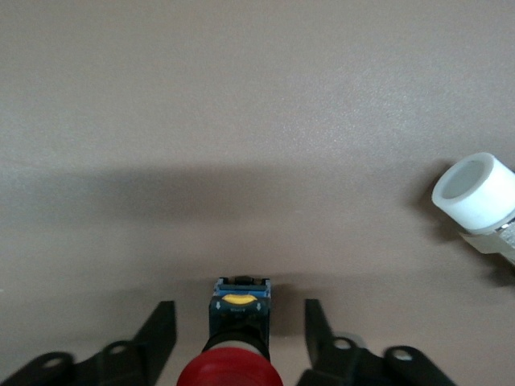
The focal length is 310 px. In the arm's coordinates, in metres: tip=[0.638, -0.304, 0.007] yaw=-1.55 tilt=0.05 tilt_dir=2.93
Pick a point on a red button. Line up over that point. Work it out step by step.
Red button: pixel (229, 372)
Spot straight below the gripper: (242, 298)
Gap right in the picture ≈ 0.002 m
Gap up in the picture ≈ 0.013 m (measured parallel to the ground, though from here the point appears below the landing spot)
Picture right, in the arm's axes = (cos(yaw), sin(yaw)) = (cos(-1.55), sin(-1.55)) = (0.021, -1.000)
Picture up, in the arm's axes = (-sin(yaw), cos(yaw)) = (1.000, 0.021)
Move = gap right · picture right + gap up · picture up = 0.002 · (0.021, -1.000) + 0.013 · (1.000, 0.021) = (0.013, -0.002) m
Target = tip + move = (0.638, -0.304) + (0.013, -0.002) = (0.651, -0.306) m
Length of the move = √(0.013² + (-0.002)²) = 0.013 m
Lined up before moving (within 0.02 m)? 0.013 < 0.02, so yes
